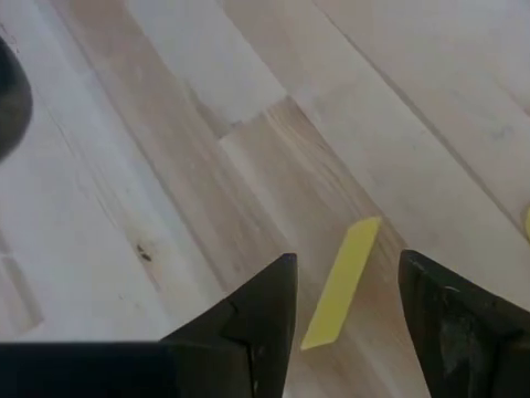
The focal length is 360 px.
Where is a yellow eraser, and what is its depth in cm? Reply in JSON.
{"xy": [354, 250], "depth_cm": 15.7}
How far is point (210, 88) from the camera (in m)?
0.189
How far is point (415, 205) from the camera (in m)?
0.167
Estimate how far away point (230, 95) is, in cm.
18.7
